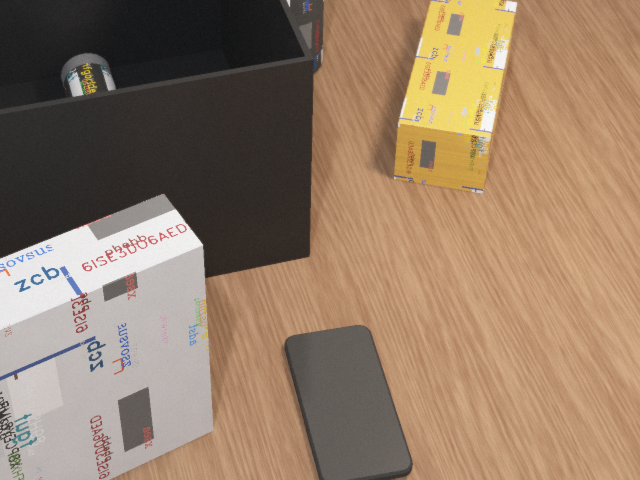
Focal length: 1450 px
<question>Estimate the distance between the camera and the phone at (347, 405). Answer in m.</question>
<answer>roughly 1.14m</answer>
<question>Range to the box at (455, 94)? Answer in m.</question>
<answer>roughly 1.30m</answer>
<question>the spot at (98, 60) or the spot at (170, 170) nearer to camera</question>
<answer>the spot at (170, 170)</answer>
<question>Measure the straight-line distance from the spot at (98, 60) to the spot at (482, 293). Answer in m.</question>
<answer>roughly 0.43m</answer>
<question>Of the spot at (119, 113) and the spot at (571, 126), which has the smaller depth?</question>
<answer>the spot at (119, 113)</answer>
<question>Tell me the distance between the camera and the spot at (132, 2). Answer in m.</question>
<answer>roughly 1.38m</answer>
